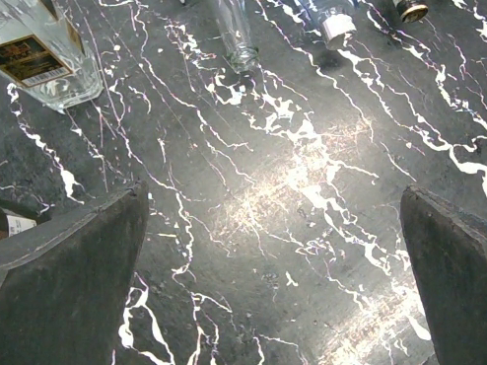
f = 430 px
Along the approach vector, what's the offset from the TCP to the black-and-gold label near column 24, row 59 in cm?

19.6

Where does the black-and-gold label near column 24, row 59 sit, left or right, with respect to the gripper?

left

